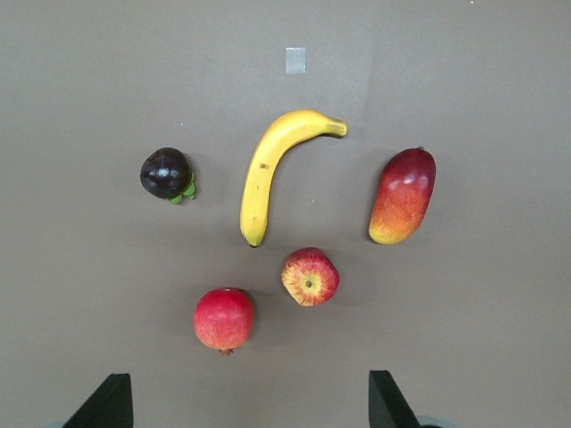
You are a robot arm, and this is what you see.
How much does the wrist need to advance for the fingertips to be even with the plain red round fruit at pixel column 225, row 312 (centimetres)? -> 33 cm
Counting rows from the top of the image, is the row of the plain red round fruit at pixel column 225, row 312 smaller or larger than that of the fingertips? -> Smaller
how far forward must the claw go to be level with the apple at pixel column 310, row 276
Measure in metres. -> 0.32 m
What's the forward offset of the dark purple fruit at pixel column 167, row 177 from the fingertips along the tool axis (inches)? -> 13 in
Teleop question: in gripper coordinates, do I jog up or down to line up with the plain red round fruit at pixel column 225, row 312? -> Down
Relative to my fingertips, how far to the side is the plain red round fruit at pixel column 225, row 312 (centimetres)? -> 5 cm to the left
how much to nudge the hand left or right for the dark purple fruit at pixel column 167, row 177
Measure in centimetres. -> 12 cm to the left
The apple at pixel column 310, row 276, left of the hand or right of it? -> Right
